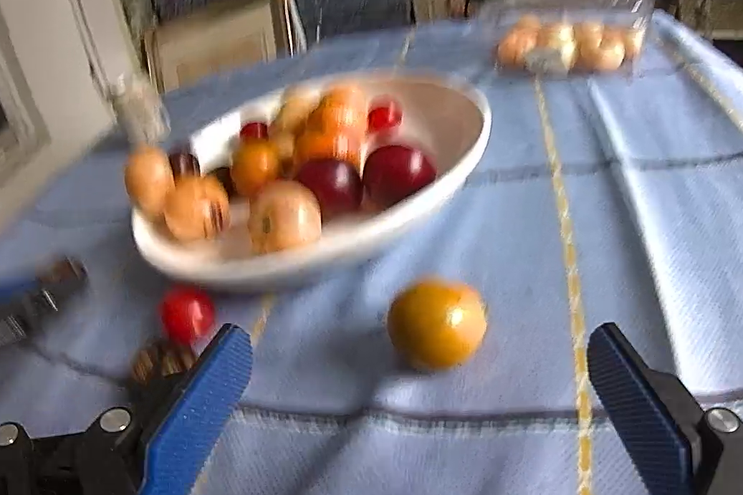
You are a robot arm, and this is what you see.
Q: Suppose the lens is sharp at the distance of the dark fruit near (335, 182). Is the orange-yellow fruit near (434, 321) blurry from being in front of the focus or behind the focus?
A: in front of the focus
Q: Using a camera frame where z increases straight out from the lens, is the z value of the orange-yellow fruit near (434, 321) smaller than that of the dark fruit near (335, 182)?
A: yes
